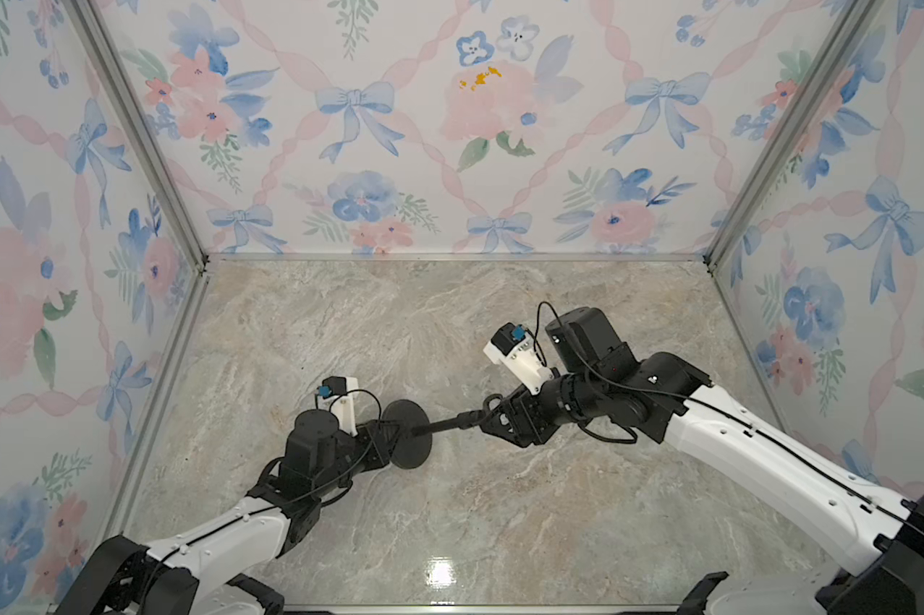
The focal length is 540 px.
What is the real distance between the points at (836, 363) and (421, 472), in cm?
72.1
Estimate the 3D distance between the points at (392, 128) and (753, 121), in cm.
67.6
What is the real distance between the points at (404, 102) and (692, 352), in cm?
73.9
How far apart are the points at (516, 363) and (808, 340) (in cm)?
64.0
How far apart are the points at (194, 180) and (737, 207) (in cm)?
113.5
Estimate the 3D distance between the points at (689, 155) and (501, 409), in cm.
71.8
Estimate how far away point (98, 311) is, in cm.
90.1
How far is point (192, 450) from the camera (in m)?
0.940
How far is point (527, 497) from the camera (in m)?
0.891
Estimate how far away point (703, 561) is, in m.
0.830
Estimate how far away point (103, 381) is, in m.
0.921
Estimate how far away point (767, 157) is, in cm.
104.2
